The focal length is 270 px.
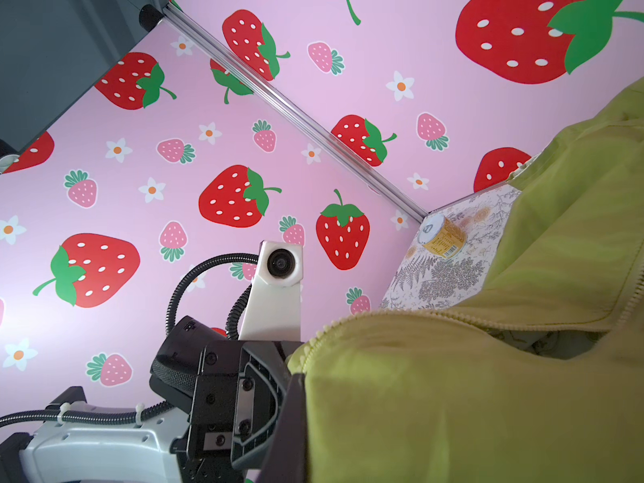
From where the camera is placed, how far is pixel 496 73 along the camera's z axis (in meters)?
0.458

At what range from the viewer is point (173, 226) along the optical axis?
0.687m

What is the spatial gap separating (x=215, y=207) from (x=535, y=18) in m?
0.705

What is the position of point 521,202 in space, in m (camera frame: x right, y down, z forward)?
(0.252, -0.047, 0.356)

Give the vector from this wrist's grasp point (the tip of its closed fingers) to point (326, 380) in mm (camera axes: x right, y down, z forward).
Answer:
(7, 6, 20)

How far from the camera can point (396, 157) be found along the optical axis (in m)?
0.739

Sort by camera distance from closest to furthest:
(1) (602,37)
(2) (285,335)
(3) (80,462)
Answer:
(2) (285,335) → (3) (80,462) → (1) (602,37)

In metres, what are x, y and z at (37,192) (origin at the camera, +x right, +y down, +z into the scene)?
(-0.685, -0.110, 0.614)

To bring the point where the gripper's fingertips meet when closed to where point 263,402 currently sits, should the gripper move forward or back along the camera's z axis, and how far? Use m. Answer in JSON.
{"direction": "forward", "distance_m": 0.071}

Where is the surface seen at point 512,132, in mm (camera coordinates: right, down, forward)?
(354, -191, 521)

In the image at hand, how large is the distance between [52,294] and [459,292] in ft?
2.848

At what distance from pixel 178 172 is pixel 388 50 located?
0.575 metres

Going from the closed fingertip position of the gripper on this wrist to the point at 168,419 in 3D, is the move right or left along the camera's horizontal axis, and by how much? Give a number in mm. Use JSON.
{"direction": "left", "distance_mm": 156}

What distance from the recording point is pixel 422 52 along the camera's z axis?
0.496 metres

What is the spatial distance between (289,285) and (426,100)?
0.526 metres

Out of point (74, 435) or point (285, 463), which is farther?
point (74, 435)

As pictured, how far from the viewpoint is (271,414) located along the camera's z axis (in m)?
0.162

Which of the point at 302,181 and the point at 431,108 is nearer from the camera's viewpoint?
the point at 431,108

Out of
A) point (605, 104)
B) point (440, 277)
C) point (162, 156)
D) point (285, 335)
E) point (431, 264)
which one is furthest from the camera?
point (162, 156)

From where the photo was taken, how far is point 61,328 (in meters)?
0.590

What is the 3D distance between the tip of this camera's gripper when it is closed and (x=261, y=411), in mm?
90

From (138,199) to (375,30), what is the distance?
2.154 feet

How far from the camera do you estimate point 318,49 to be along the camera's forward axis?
60.9 cm

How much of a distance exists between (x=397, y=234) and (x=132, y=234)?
73.9cm

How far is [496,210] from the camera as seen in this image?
0.542 metres

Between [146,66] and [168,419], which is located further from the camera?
[146,66]

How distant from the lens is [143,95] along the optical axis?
2.341ft
